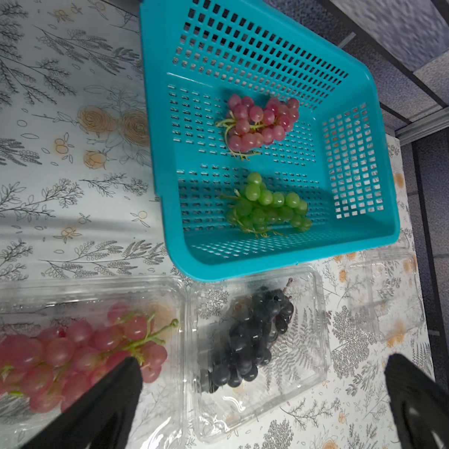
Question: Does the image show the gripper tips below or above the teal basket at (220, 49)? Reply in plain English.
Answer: The gripper tips appear below the teal basket at (220, 49) in the image.

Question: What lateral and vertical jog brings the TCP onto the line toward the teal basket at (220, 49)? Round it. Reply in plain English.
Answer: About 2 inches to the left and 5 inches up.

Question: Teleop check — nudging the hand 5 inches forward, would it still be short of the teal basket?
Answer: yes

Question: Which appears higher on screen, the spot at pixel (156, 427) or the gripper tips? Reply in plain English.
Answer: In the image, the gripper tips appear higher than the spot at pixel (156, 427).

